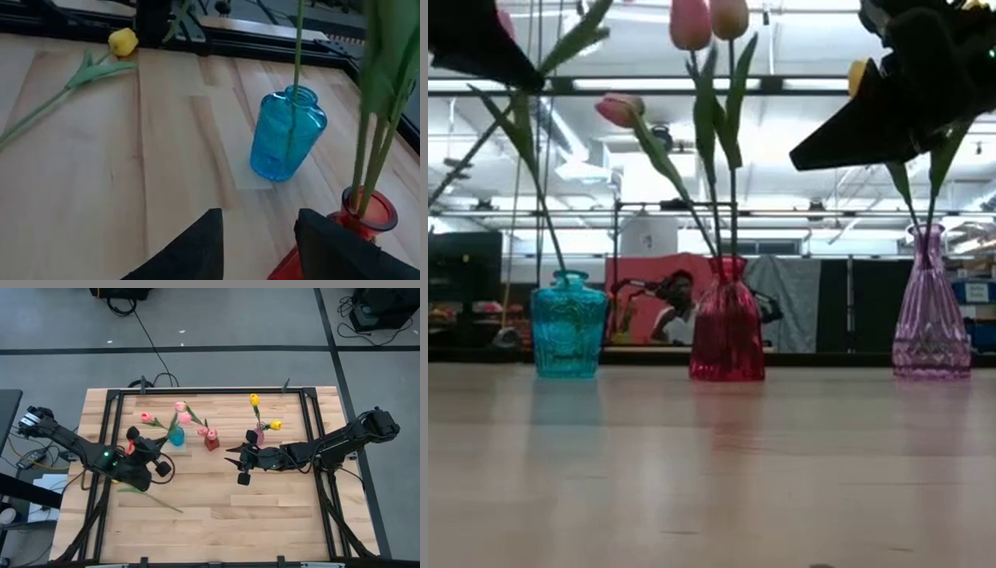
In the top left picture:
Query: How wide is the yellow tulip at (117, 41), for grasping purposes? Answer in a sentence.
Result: To grasp the yellow tulip at (117, 41), the gripper must open about 0.043 metres.
